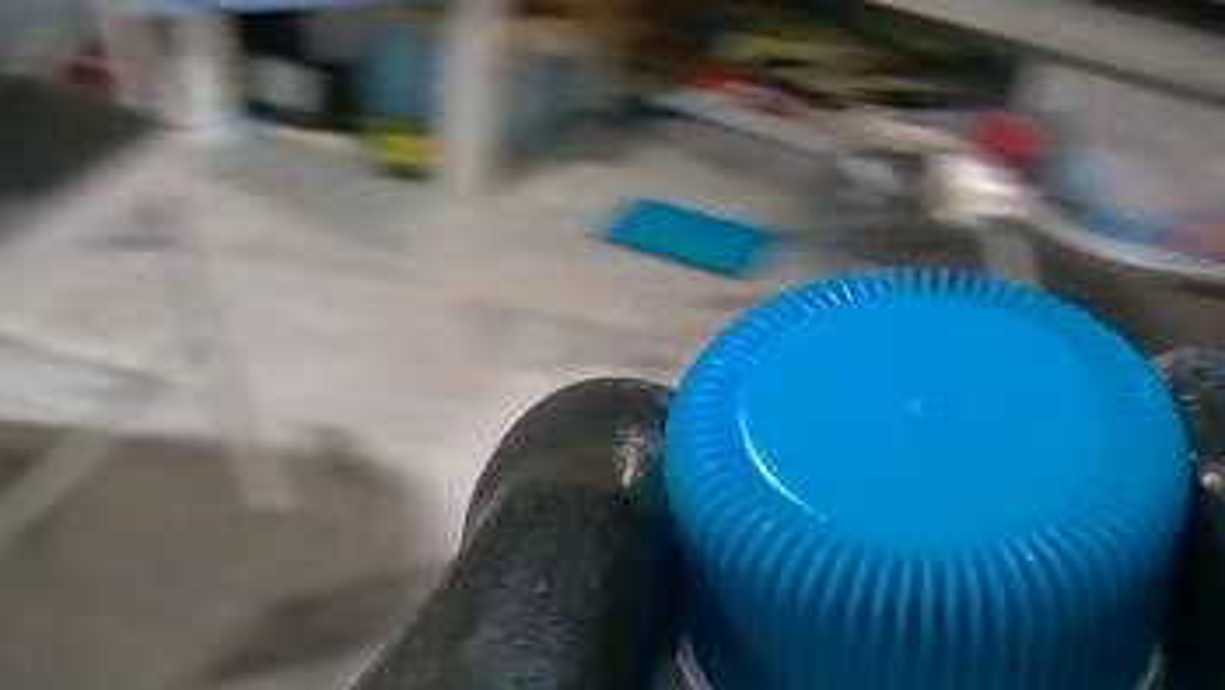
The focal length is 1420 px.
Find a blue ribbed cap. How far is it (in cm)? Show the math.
Location: (929, 520)
Opposite edges: (668, 497), (1171, 564)
Size in pixels = √((1171 − 668)² + (564 − 497)²) = 507 px
Actual size ≈ 2.7 cm
Distance = focal length × actual size ÷ size in pixels = 1420 × 2.7 ÷ 507 = 7.6 cm
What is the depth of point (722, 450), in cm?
7.8
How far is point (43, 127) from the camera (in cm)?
101.2
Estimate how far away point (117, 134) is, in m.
1.021
